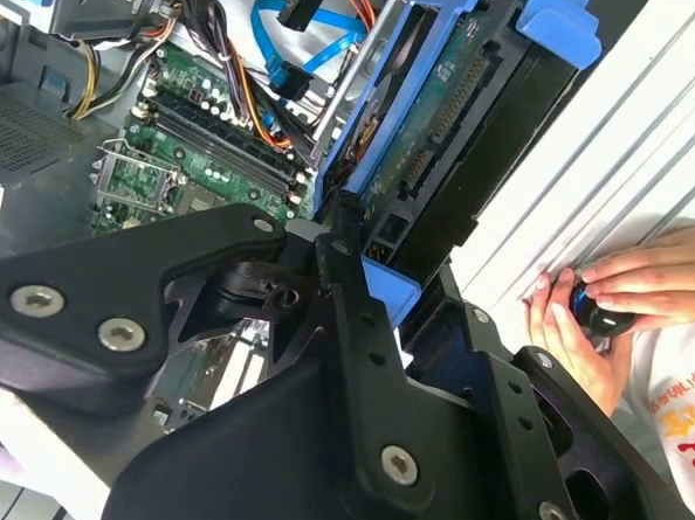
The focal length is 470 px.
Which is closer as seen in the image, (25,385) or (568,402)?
(25,385)

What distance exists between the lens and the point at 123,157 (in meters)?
0.407

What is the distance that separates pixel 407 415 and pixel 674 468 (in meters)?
0.726

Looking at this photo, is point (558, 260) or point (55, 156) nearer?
point (55, 156)

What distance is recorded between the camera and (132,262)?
7.9 cm

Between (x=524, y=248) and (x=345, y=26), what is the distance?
288 millimetres

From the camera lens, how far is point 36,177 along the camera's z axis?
32.6 cm

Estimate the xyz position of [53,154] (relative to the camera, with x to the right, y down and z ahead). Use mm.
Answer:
(-219, -79, 346)

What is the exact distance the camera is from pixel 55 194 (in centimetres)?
36.7

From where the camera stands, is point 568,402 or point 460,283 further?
point 460,283

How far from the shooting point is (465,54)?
0.366 feet

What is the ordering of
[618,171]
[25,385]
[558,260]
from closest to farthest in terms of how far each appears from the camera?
1. [25,385]
2. [618,171]
3. [558,260]

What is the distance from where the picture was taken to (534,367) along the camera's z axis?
113 mm

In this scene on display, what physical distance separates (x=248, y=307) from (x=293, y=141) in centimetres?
25.6

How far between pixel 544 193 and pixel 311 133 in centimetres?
23.4

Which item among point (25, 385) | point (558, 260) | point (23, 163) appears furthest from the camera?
point (558, 260)

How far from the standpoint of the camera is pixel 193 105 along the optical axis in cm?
39.7

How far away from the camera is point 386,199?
12.6 cm

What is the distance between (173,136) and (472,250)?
302 mm

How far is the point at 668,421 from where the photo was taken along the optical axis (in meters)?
0.634

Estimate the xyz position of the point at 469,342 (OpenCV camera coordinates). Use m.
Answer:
(0.029, 0.020, 0.110)

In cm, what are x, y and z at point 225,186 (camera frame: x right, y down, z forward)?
(-11.4, -6.9, 43.4)

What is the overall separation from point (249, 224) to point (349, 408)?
0.055 meters
